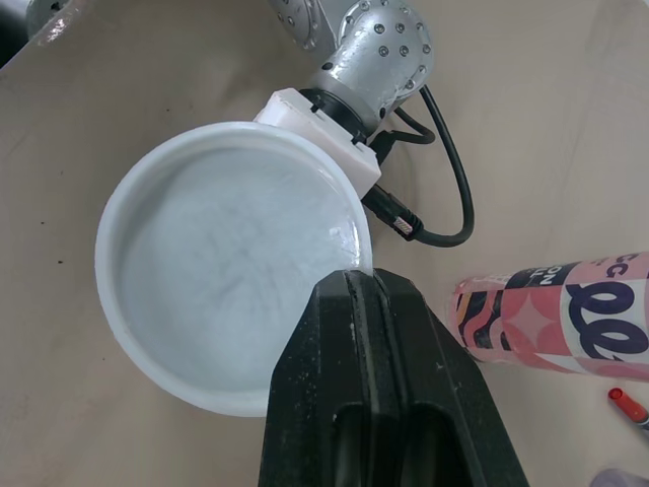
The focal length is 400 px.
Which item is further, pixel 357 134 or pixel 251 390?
pixel 357 134

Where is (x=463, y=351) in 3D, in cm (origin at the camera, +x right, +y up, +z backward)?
(2.3, -1.7, -6.5)

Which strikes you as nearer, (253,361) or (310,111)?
(253,361)

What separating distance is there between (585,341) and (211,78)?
262 millimetres

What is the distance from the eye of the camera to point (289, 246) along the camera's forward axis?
107mm

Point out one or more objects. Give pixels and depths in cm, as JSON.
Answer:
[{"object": "translucent white round lid", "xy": [218, 295], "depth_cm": 10.5}]

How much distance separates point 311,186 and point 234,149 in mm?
22

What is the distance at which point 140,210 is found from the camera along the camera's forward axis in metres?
0.10

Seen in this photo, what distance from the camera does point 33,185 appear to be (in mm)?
205

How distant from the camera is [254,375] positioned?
10.0 centimetres

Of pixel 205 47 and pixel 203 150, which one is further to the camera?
pixel 205 47

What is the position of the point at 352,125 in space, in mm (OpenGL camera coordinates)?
(14, 62, -204)

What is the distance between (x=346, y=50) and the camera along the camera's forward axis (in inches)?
7.92

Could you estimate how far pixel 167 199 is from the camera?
10.1cm

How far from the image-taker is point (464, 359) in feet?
0.21

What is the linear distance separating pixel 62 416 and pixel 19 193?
11.4 centimetres

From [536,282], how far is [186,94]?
0.788 ft

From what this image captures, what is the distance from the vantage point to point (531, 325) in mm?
230
